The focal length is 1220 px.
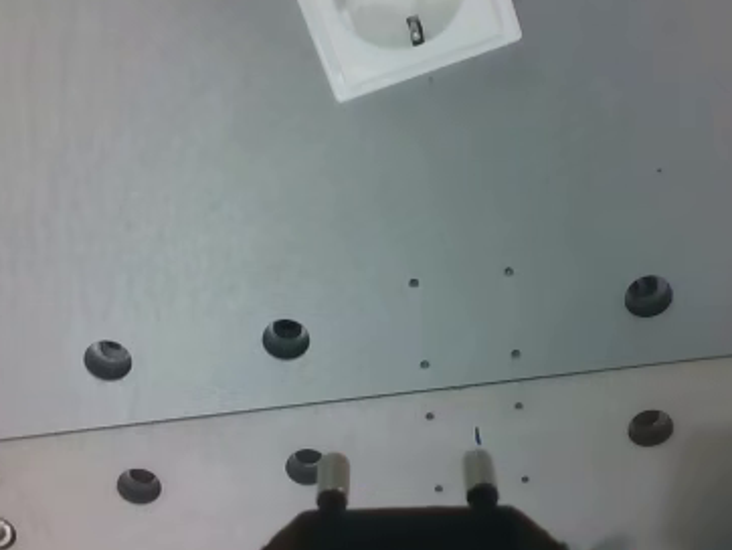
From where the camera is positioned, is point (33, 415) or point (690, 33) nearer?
point (690, 33)

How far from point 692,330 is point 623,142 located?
0.09 meters

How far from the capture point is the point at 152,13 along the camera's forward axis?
420 millimetres

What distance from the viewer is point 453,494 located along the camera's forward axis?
51.1 centimetres

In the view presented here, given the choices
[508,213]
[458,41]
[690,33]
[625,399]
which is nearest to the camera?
[458,41]

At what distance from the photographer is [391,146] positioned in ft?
1.45

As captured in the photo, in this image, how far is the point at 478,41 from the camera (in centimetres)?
37.4

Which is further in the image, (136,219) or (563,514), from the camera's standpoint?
(563,514)

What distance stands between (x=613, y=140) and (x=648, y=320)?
3.03 inches

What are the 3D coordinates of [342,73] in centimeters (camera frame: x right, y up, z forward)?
(-0.7, 6.2, 37.7)

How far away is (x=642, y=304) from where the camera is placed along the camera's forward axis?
18.57 inches

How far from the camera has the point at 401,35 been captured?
1.254ft

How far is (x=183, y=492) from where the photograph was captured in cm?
51.0

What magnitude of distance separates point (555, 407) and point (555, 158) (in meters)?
0.11

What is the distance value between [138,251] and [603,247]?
0.17 meters

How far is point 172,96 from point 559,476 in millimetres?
222

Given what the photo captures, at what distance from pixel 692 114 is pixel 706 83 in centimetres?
1.2

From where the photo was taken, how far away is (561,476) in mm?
508

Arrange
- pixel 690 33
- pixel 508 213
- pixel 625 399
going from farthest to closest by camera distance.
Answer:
pixel 625 399, pixel 508 213, pixel 690 33

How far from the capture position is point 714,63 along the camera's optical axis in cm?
43.0

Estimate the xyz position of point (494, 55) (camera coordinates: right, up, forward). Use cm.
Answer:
(4.5, 7.7, 42.8)

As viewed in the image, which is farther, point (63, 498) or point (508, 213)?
point (63, 498)

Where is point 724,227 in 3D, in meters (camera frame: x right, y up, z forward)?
(0.134, 0.018, 0.457)
